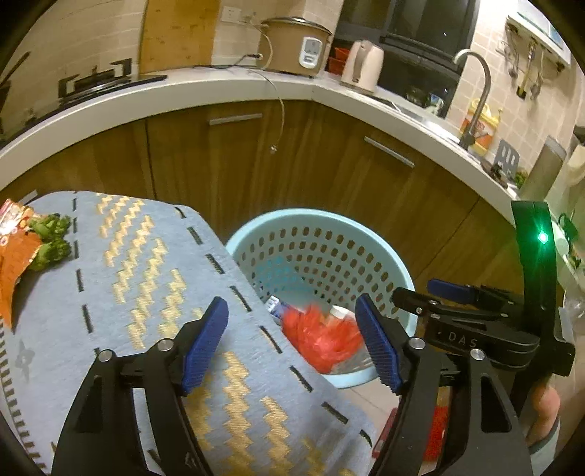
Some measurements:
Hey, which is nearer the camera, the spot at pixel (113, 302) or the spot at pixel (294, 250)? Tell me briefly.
The spot at pixel (113, 302) is nearer the lens.
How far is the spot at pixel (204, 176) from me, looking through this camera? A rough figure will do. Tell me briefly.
About 48 cm from the camera.
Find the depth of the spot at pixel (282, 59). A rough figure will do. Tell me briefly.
About 60 cm from the camera.
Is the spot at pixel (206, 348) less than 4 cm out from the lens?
No
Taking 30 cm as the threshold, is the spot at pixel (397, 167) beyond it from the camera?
Yes
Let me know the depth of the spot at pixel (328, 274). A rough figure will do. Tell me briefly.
Roughly 43 cm from the viewpoint.
